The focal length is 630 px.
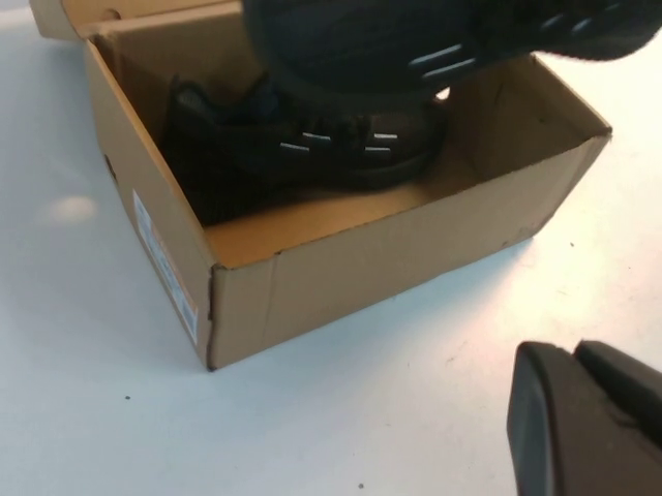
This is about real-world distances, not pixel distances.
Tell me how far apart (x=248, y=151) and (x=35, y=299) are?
0.185m

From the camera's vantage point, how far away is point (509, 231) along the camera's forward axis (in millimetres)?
511

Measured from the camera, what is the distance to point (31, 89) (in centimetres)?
57.3

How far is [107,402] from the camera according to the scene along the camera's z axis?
16.24 inches

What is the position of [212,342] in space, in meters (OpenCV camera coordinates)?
(-0.072, 0.051, 0.396)

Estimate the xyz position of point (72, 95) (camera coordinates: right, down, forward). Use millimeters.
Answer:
(-232, -152, 576)

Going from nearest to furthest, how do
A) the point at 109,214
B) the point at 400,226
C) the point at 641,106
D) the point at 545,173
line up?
the point at 400,226, the point at 545,173, the point at 109,214, the point at 641,106

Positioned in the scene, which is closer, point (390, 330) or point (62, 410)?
point (62, 410)

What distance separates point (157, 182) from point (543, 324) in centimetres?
31.6

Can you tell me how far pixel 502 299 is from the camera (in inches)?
20.17

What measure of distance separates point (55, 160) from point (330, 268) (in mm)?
281

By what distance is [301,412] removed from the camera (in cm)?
42.8

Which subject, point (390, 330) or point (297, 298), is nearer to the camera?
point (297, 298)

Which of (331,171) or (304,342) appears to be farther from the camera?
(331,171)

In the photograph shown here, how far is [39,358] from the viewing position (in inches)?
16.68

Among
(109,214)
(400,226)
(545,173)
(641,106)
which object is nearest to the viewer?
(400,226)

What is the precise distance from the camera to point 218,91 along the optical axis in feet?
1.682

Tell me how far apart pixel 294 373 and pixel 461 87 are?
306 millimetres

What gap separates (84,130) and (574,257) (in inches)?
17.41

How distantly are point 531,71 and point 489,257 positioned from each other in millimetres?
153

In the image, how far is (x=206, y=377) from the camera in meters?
0.433

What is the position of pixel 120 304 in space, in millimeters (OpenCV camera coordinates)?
(-150, 31, 457)

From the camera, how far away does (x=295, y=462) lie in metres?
0.408
